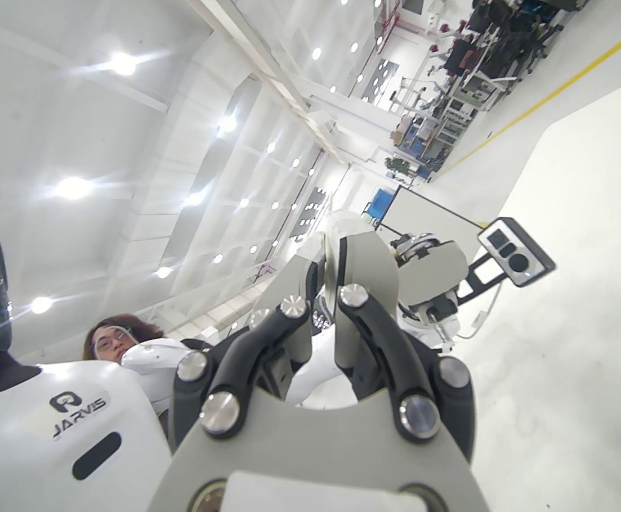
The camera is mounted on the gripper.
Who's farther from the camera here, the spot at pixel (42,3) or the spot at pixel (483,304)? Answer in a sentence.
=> Of the spot at pixel (42,3) and the spot at pixel (483,304), the camera is farther from the spot at pixel (42,3).
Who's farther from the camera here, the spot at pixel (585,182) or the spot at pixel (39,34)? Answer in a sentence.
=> Of the spot at pixel (585,182) and the spot at pixel (39,34), the camera is farther from the spot at pixel (39,34).
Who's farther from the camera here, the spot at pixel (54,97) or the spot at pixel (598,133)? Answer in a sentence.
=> Of the spot at pixel (54,97) and the spot at pixel (598,133), the camera is farther from the spot at pixel (54,97).
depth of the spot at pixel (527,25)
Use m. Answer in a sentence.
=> As far as I can tell, the spot at pixel (527,25) is 3.37 m from the camera.
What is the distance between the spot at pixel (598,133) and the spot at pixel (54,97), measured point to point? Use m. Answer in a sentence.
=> The 3D distance between the spot at pixel (598,133) and the spot at pixel (54,97) comes to 3.79 m.
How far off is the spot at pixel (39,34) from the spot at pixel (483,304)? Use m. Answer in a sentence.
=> The estimated distance from the spot at pixel (39,34) to the spot at pixel (483,304) is 3.60 m.
